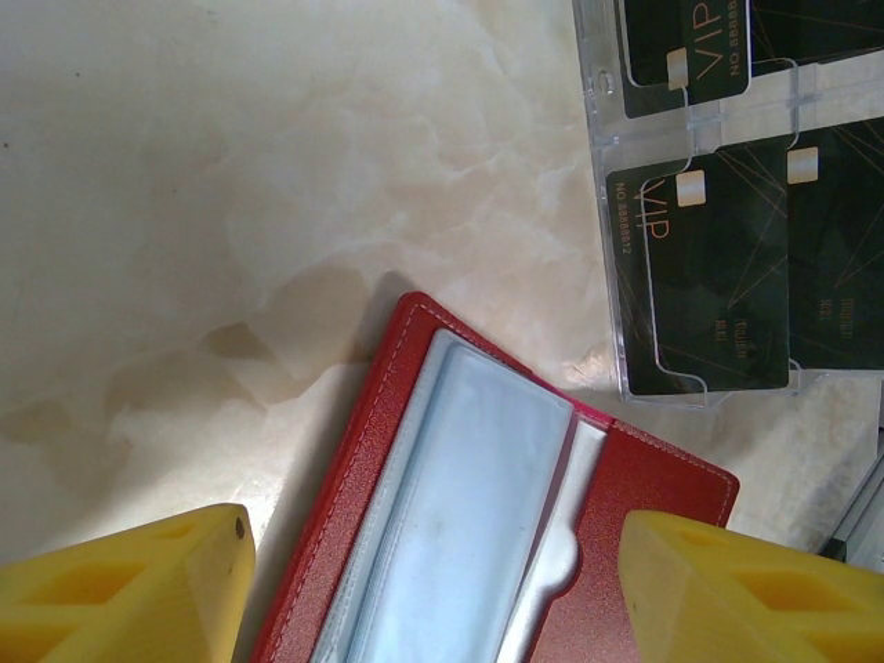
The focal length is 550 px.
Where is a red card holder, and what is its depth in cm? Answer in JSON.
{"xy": [642, 473], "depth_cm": 19.0}
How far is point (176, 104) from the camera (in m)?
0.10
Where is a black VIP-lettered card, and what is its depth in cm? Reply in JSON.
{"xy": [836, 162], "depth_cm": 17.5}
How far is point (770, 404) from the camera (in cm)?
32.6
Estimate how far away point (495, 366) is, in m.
0.15
